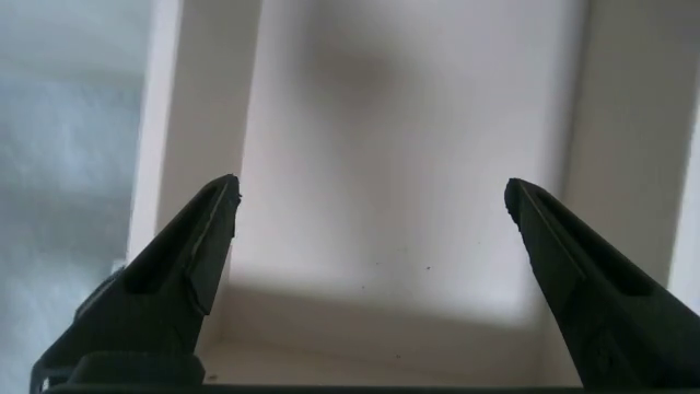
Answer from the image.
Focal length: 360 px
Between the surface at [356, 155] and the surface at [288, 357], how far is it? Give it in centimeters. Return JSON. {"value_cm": 21.9}
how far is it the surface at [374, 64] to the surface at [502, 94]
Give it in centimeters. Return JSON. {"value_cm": 13.0}
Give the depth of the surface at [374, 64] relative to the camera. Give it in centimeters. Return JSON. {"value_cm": 36.2}
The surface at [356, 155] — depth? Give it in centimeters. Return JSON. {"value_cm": 36.6}
